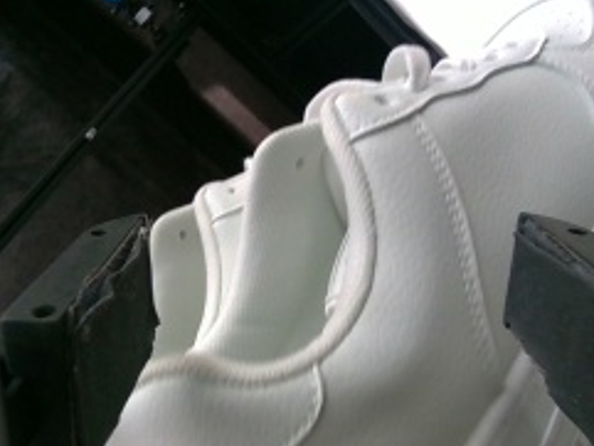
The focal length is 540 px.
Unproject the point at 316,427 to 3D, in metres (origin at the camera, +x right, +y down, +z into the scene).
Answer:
(0.005, 0.050, 0.132)

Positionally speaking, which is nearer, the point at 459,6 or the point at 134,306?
the point at 134,306

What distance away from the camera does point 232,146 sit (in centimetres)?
157.7

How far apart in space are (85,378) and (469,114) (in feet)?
0.440

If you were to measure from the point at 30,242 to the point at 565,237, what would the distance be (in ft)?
4.220

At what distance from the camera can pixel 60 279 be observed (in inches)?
2.98

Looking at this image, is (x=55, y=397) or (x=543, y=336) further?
(x=543, y=336)

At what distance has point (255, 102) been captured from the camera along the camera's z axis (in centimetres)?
161.2

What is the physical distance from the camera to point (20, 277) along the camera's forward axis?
1.178 metres

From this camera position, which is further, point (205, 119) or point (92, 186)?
point (205, 119)

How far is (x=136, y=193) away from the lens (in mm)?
1370

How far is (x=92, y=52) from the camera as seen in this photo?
1355 millimetres

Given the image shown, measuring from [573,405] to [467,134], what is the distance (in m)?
0.095

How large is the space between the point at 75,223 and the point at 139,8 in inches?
23.33

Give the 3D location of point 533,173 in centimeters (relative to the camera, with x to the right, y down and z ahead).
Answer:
(7.1, -1.5, 16.1)

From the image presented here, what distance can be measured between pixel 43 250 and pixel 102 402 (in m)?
1.262

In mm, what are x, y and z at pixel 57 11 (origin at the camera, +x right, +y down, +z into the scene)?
(-599, -531, 1315)

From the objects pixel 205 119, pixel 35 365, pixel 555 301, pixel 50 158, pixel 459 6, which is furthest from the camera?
pixel 459 6

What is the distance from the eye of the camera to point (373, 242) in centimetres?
14.5

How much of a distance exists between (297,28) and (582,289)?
4.856 ft

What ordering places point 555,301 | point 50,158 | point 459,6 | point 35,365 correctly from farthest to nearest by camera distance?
point 459,6 → point 50,158 → point 555,301 → point 35,365

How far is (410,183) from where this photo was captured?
0.492 ft

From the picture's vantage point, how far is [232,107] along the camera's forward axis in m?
1.576
